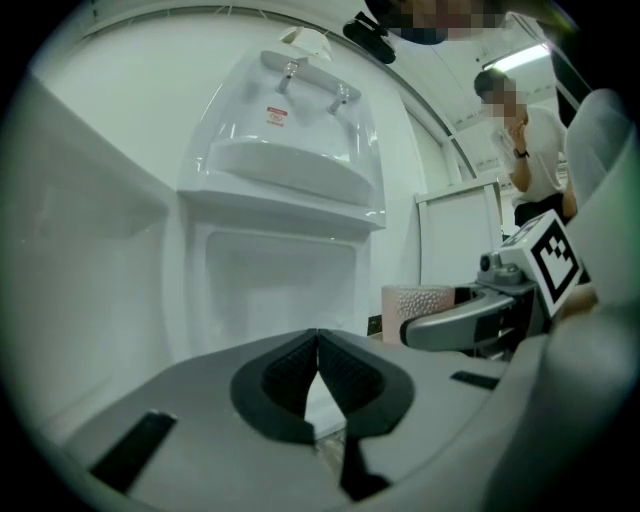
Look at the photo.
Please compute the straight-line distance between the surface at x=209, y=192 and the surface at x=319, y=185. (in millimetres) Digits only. 115
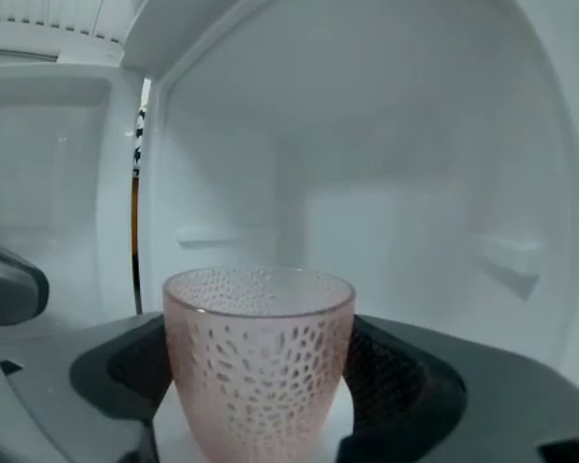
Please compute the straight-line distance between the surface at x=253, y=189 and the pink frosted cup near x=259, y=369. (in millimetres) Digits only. 230
